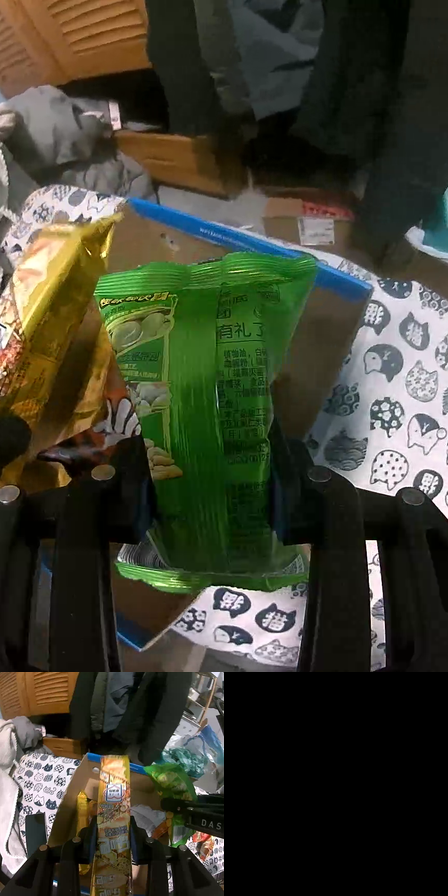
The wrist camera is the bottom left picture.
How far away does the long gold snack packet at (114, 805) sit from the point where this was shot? Approx. 0.111 m
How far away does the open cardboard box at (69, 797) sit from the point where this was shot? Approx. 0.237 m
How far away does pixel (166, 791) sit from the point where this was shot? Approx. 0.140 m
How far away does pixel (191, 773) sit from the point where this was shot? Approx. 0.518 m
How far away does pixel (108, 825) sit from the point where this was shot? Approx. 0.102 m
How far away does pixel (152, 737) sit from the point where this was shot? Approx. 0.430 m
